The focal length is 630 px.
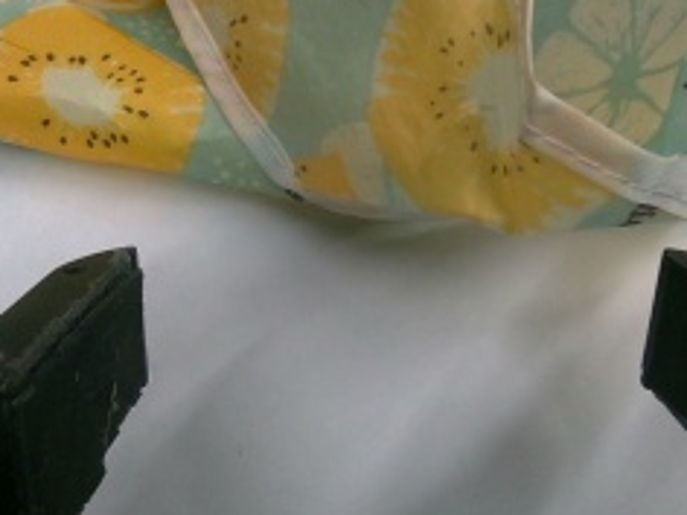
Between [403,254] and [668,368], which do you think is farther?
[403,254]

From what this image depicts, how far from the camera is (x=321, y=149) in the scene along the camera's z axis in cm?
11.0

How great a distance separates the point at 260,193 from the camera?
13.8cm

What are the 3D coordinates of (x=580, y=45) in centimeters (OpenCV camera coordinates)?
(4.1, -3.7, 10.8)

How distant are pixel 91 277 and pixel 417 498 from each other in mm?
67

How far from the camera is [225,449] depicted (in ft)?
0.373

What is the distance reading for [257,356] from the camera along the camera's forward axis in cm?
12.2

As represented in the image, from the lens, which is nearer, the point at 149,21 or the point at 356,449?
the point at 356,449

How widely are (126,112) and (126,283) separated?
49 millimetres

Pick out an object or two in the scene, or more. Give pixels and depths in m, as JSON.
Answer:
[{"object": "bag", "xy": [423, 53], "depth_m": 0.095}]

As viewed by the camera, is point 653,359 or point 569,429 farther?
point 569,429

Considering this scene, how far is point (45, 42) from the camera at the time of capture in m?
0.126

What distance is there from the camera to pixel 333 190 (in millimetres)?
111

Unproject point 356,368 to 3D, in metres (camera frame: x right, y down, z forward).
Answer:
(0.003, 0.021, 0.122)

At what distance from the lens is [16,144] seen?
12.9 cm

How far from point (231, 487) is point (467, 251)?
0.066 metres

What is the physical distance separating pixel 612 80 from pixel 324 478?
89 mm

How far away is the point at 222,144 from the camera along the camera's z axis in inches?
4.85
